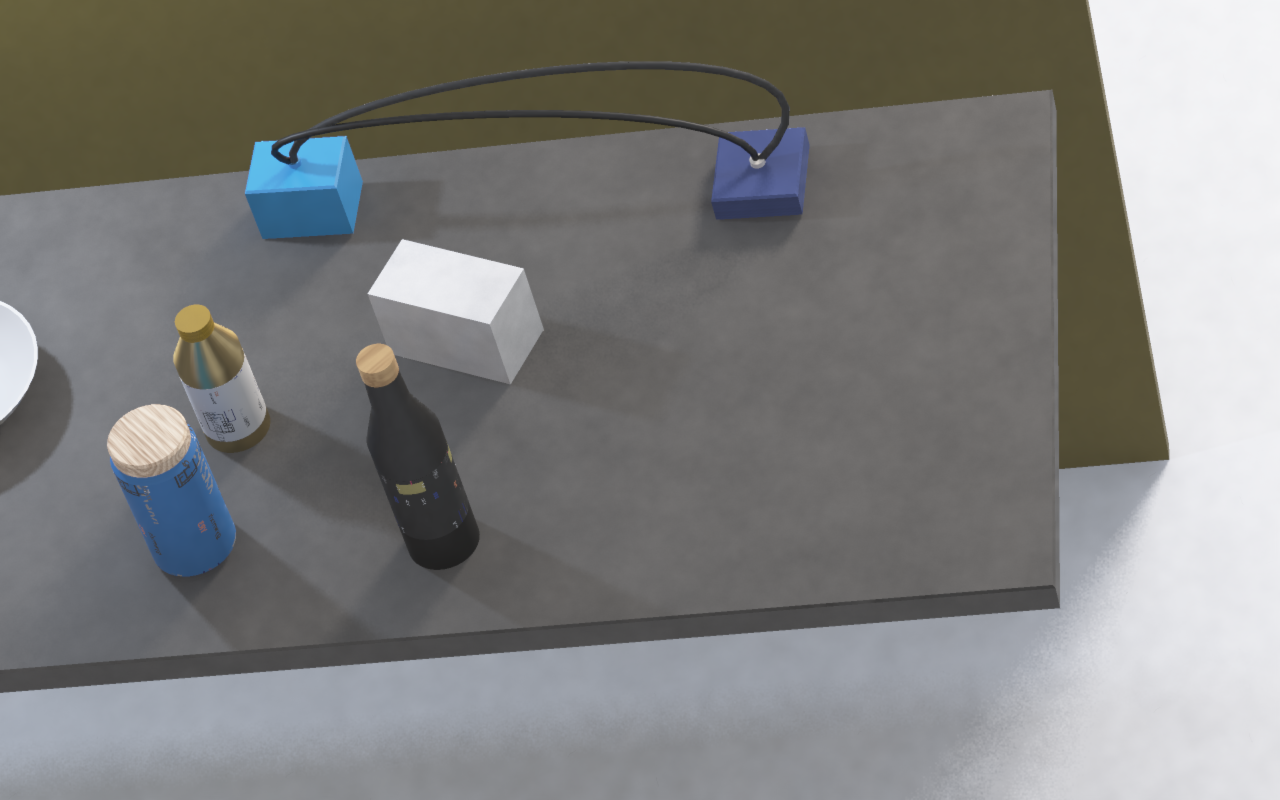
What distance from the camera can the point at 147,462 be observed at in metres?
3.678

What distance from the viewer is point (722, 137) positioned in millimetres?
3900

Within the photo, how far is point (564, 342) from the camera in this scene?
386.8 cm

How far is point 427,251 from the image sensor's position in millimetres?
3858

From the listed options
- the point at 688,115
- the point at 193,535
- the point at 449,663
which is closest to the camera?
the point at 193,535

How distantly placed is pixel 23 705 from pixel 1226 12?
4.992 feet

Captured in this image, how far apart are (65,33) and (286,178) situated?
0.467m

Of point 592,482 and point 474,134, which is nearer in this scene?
point 592,482

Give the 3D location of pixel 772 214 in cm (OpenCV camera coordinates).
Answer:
(11.2, -15.6, 390.8)

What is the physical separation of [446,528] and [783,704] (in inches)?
39.62

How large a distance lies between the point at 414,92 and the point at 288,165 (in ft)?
0.499

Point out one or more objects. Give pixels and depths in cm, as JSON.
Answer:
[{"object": "jar", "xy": [171, 490], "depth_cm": 369.9}, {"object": "block", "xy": [456, 311], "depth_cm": 380.8}]

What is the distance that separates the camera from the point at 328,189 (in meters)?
3.953

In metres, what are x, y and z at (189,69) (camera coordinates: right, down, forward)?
(-0.425, -0.312, 4.370)

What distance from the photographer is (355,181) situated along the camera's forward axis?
4.010 m

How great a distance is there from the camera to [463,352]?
3.845 m

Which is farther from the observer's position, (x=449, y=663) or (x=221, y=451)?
(x=449, y=663)

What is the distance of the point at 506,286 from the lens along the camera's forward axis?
3815 mm
